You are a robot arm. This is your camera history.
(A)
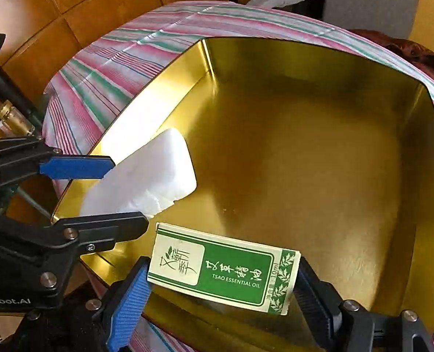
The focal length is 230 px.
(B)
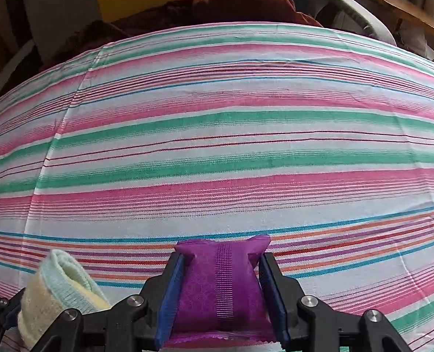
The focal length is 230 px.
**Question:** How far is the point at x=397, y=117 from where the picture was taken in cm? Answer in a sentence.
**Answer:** The depth is 17.5 cm.

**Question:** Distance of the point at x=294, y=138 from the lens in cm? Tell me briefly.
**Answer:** Maybe 16.8 cm.

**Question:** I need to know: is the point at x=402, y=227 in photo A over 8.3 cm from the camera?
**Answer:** Yep.

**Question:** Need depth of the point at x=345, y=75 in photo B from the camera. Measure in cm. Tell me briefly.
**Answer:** About 20.5 cm.

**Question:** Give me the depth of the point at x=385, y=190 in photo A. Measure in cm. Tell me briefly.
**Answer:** 15.4 cm from the camera.

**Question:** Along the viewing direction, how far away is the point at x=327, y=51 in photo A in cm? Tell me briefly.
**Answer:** 19.6 cm.

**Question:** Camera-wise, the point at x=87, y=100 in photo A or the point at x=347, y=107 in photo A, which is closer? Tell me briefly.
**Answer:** Closer: the point at x=347, y=107 in photo A

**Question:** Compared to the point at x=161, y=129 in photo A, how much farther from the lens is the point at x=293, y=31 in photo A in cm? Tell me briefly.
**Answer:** About 8.4 cm.

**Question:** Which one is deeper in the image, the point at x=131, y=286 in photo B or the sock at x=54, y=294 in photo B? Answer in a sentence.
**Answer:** The farther one is the point at x=131, y=286 in photo B.

